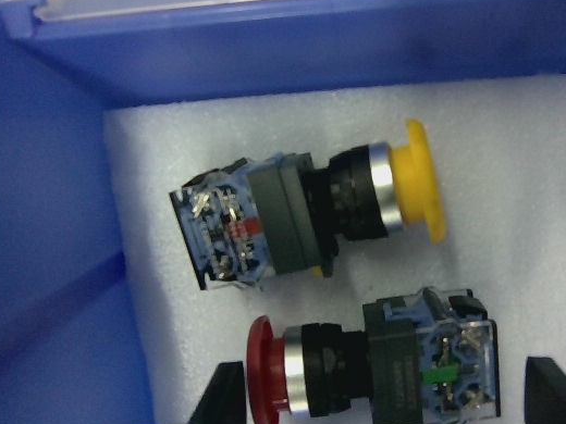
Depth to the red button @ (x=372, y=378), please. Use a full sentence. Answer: Relative to the camera, the red button @ (x=372, y=378) sits at a depth of 6.2 inches.
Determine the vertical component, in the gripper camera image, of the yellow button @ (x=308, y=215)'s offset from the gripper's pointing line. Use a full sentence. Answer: Measured in the wrist cam image, the yellow button @ (x=308, y=215)'s vertical distance from the end effector's aim line is 2.1 inches up.
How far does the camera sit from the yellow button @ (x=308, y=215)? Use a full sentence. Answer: The distance between the lens and the yellow button @ (x=308, y=215) is 5.8 inches.
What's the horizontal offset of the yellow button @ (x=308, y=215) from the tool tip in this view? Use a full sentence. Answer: I need to move sideways to line up with the yellow button @ (x=308, y=215), and the move is 0.9 inches to the left.
